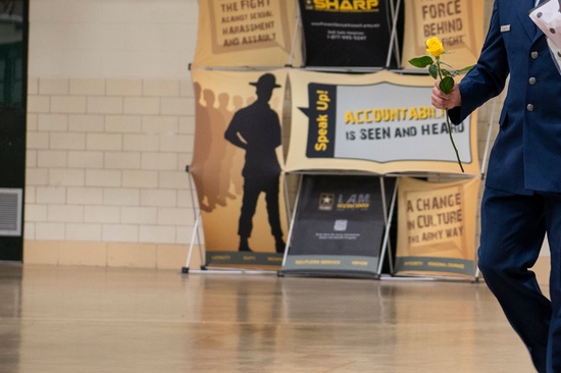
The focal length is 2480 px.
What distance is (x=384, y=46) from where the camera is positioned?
61.0 feet

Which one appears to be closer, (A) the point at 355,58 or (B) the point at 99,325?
(B) the point at 99,325

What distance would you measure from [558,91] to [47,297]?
820 centimetres

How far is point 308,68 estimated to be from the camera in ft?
61.3

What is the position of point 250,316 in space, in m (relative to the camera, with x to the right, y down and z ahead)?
(-0.17, 0.73, 13.88)

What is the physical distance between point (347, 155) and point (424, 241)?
857 millimetres

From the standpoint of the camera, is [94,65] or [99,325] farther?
[94,65]

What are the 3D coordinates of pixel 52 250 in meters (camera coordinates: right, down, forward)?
(-1.81, 0.51, 19.80)

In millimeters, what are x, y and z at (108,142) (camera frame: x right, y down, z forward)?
(-1356, -350, 19632)

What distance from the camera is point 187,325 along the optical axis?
1308cm

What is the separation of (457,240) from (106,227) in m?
3.06

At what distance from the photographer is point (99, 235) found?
19663mm

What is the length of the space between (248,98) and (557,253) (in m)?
11.2

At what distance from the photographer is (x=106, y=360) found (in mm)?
10776

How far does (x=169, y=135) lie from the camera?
19.5 meters

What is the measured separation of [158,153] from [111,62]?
0.81 meters

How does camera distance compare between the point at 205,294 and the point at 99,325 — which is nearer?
the point at 99,325

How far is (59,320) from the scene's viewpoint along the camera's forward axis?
13.3m

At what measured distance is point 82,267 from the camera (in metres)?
19.4

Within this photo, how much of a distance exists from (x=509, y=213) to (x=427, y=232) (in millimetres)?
10504

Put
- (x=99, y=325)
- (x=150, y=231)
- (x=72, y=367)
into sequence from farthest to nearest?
(x=150, y=231), (x=99, y=325), (x=72, y=367)

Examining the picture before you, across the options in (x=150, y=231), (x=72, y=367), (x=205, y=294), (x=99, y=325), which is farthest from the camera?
(x=150, y=231)

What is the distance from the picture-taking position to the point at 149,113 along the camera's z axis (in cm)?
1951
